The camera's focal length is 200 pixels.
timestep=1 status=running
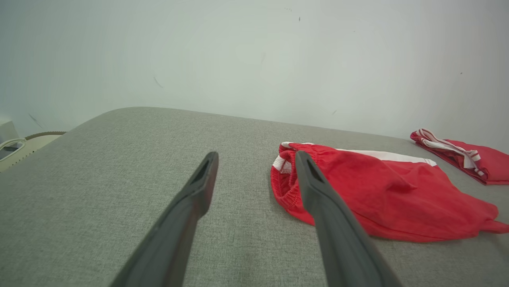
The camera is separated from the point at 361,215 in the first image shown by 0.19 m.
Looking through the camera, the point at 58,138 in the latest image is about 0.31 m away.
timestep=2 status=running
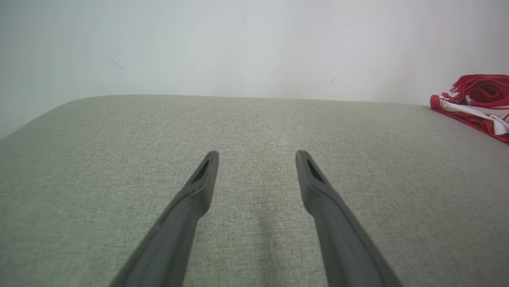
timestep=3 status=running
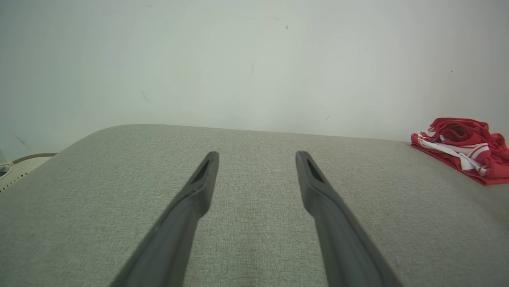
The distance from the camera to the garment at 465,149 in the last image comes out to 0.36 m.
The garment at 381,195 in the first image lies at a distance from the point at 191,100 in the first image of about 0.53 m.
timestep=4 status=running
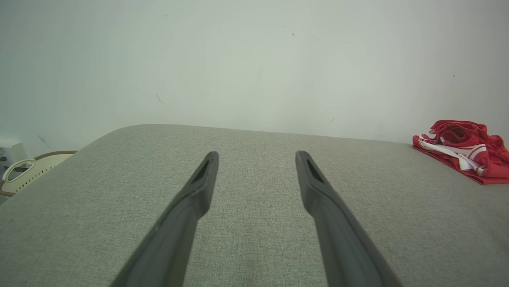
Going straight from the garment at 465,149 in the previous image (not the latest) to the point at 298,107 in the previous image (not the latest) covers 0.38 m.
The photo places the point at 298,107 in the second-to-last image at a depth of 0.59 m.
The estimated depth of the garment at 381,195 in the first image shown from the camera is 0.20 m.
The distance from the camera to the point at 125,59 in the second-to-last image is 0.50 m.
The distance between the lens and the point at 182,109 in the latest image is 0.60 m.
